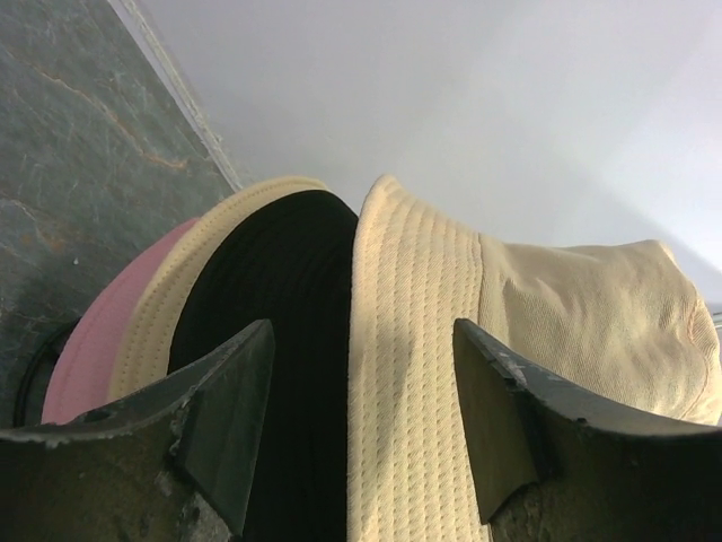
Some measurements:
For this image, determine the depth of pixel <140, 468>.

6.2 cm, roughly.

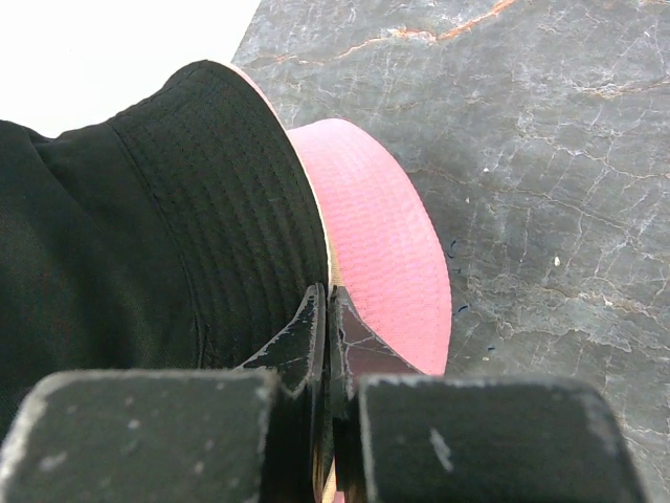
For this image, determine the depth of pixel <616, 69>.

24.6 cm, roughly.

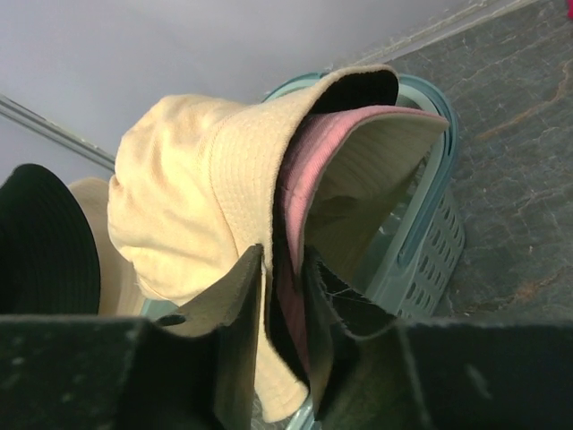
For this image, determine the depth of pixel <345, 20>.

45.9 cm, roughly.

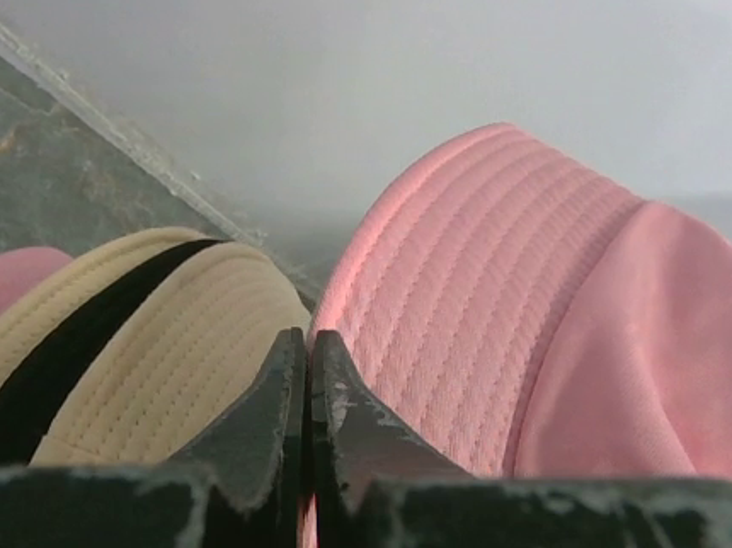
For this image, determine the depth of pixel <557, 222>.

22.4 cm, roughly.

